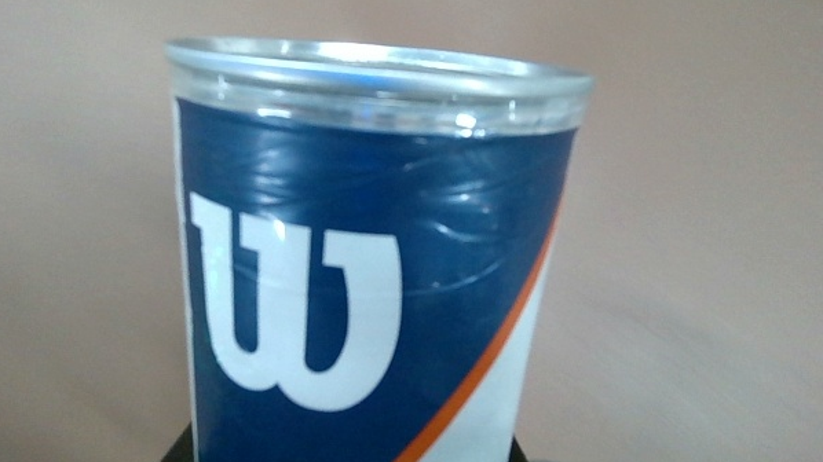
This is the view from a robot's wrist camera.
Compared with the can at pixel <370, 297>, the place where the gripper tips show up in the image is lower.
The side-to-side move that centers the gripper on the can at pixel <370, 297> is 0.3 inches to the right.
